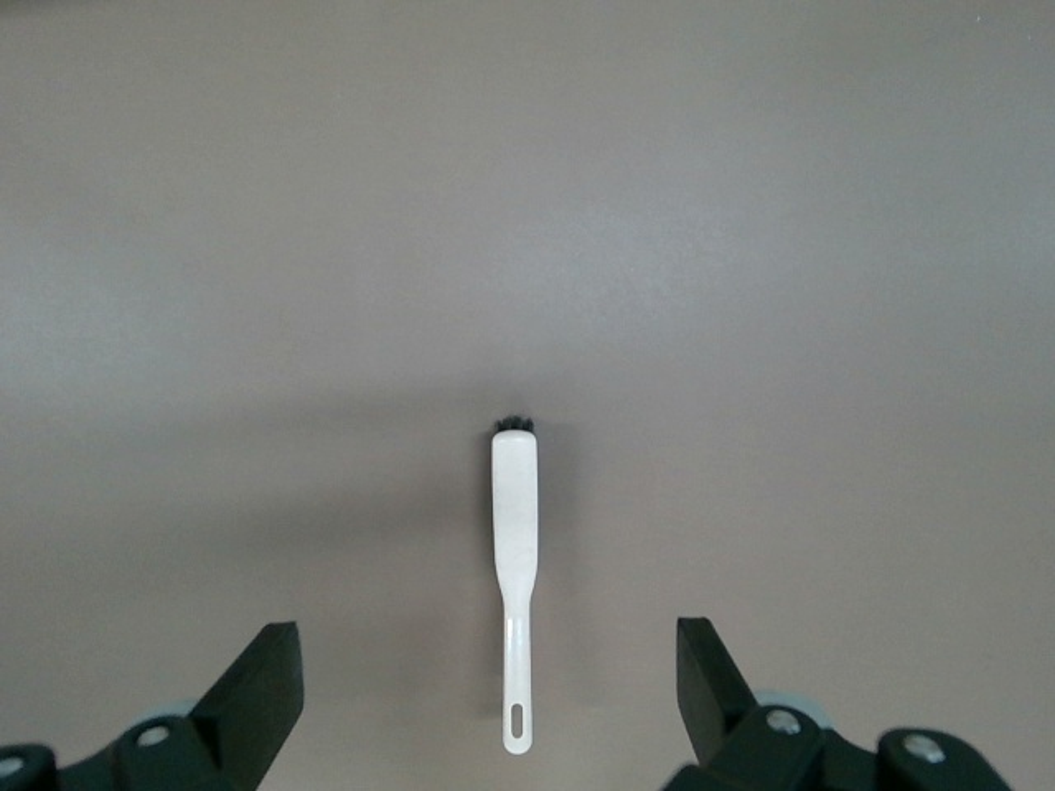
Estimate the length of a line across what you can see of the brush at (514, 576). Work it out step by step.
True span ≈ 29.2 cm
Edges: (514, 417), (514, 753)
Span in pixels = 753 - 417 = 336 px
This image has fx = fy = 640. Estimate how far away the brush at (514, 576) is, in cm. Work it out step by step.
Depth = focal length * true span / span in pixels = 640 * 29.2 / 336 = 55.6 cm
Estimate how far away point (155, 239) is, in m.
0.570
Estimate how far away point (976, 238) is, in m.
0.574
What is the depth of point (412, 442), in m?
0.598
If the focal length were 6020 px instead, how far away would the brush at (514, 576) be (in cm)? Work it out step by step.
Depth = focal length * true span / span in pixels = 6020 * 29.2 / 336 = 523.2 cm
